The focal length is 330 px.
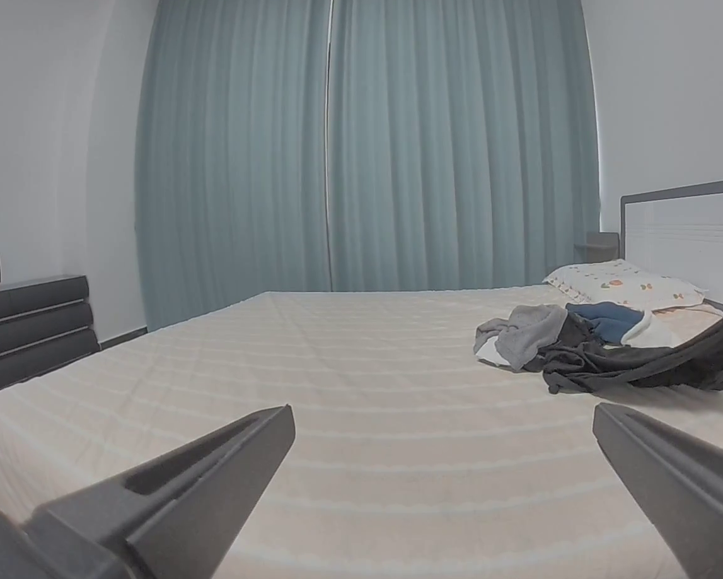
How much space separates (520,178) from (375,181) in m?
0.878

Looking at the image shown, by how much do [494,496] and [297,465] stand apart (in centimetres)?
26.9

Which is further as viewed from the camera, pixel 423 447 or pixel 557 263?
pixel 557 263

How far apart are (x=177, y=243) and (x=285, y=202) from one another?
0.927m

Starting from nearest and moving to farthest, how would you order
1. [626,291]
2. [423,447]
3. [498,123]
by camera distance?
[423,447], [626,291], [498,123]

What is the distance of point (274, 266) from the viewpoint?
7.048ft

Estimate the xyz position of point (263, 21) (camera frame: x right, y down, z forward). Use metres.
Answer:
(-0.797, -1.825, 1.869)

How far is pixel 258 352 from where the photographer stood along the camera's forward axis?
920mm

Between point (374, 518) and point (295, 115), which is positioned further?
point (295, 115)

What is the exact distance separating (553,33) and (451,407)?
2.268m

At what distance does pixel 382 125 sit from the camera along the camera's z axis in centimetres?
182.4

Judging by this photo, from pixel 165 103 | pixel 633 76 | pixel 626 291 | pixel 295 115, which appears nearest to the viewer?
pixel 626 291

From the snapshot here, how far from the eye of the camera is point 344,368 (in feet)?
2.574

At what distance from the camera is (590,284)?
1034mm

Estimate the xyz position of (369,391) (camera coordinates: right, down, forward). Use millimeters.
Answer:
(11, 204, 655)

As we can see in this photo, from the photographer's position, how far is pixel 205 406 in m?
0.630

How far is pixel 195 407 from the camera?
631 millimetres

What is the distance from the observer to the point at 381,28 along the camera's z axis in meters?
1.701

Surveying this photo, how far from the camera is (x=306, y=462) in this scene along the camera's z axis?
460 mm

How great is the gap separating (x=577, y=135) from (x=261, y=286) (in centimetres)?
224.2

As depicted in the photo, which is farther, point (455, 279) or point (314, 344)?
point (455, 279)

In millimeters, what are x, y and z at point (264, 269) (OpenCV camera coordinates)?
(-639, -122, 2169)

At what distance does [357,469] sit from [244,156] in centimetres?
212.1
